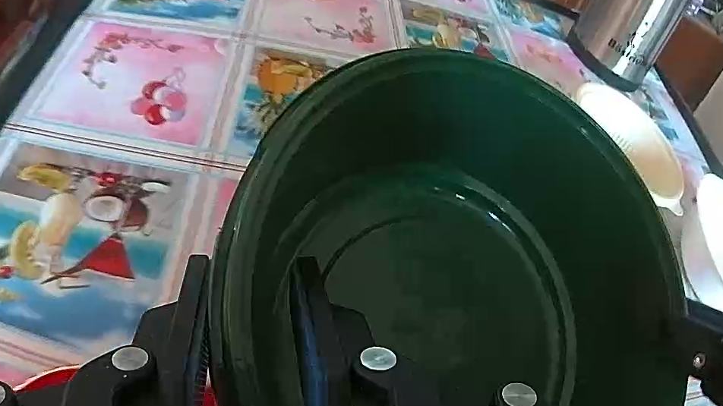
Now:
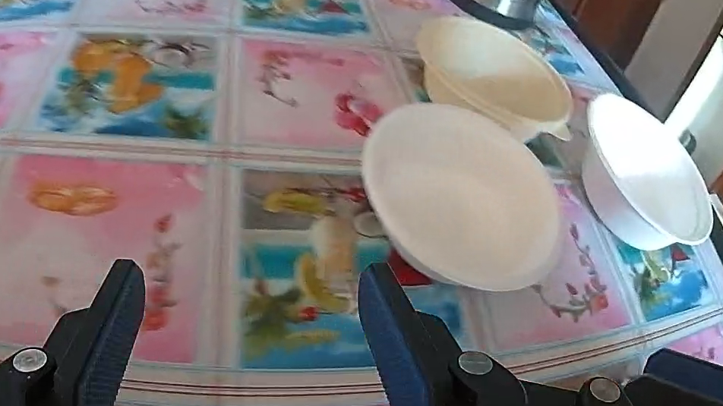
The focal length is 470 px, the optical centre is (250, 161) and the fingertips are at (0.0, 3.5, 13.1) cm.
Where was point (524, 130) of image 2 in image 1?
[653, 206]
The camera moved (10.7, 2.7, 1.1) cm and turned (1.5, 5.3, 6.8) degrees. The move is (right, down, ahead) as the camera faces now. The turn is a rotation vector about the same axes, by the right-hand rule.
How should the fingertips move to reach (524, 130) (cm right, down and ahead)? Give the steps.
Match in image 1: (653, 206)
Lens distortion: too large to triangulate
Depth by eye ≈ 29.3 cm
Right of the camera ≈ 19.5 cm
Down from the camera ≈ -2.2 cm
From the fingertips = (right, down, depth) - fingertips = (19.5, -2.2, 29.3) - (0.0, 3.5, 13.1) = (19.5, -5.7, 16.2) cm
If I closed now, would that point be between the fingertips? no
